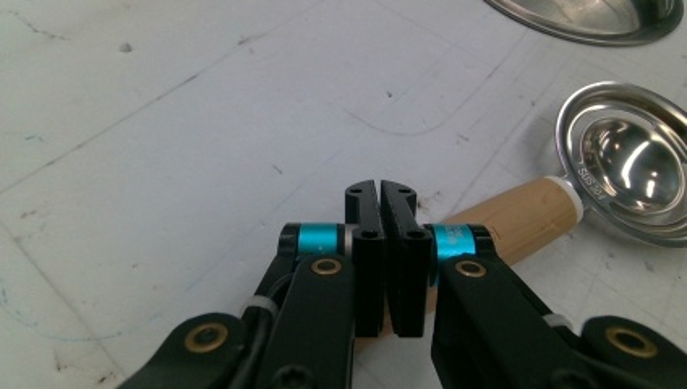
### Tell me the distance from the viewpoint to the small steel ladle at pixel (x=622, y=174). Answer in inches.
5.7in

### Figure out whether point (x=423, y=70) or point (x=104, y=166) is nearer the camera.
point (x=104, y=166)

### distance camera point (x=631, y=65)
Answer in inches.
7.7in

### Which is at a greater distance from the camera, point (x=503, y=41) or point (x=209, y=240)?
point (x=503, y=41)

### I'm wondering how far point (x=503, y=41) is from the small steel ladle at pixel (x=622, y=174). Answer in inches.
3.8in

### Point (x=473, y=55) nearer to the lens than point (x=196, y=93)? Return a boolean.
false

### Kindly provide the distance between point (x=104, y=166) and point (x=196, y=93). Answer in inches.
1.9in

